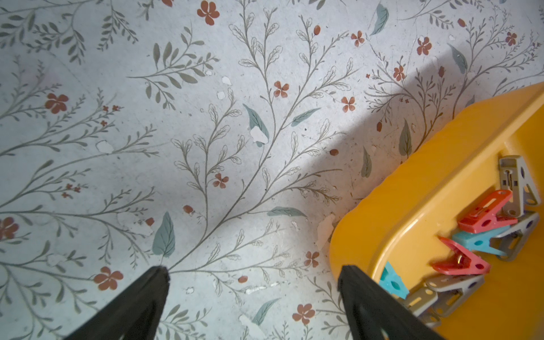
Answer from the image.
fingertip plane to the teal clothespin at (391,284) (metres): 0.044
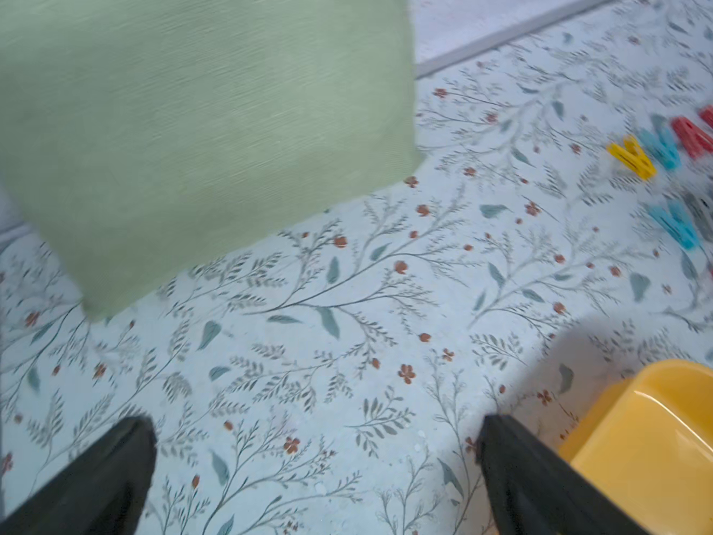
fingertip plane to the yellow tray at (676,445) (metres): 0.145
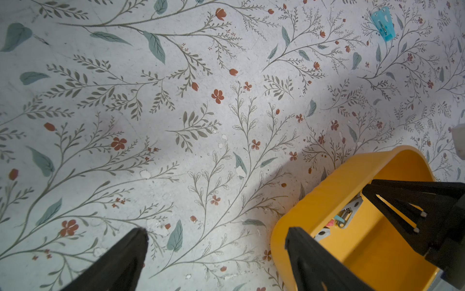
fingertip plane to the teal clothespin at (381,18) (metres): 0.295
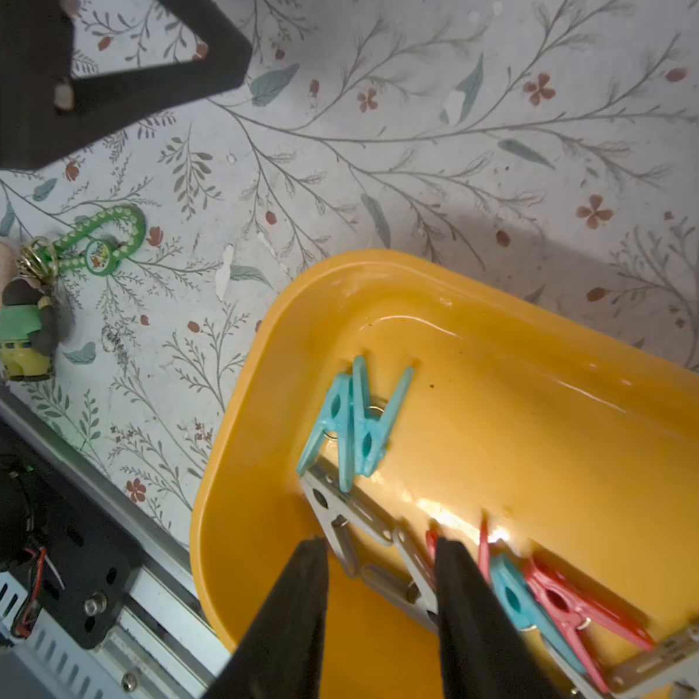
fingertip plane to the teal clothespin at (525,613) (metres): 0.048
